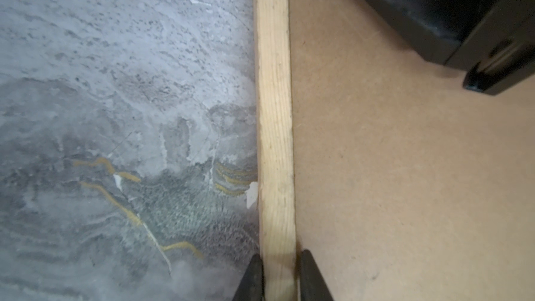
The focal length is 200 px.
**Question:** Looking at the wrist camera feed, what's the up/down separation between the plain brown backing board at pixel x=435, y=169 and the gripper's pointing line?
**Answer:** 0.031 metres up.

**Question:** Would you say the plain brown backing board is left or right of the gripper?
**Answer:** Right.

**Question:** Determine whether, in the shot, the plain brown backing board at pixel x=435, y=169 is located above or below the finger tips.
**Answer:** Above.

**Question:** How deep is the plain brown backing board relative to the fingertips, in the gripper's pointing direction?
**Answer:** 0.027 metres.

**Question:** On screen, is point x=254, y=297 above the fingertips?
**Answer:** No.

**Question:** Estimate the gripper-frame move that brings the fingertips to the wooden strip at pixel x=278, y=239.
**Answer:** 0.000 metres left, 0.014 metres up, 0.002 metres forward.

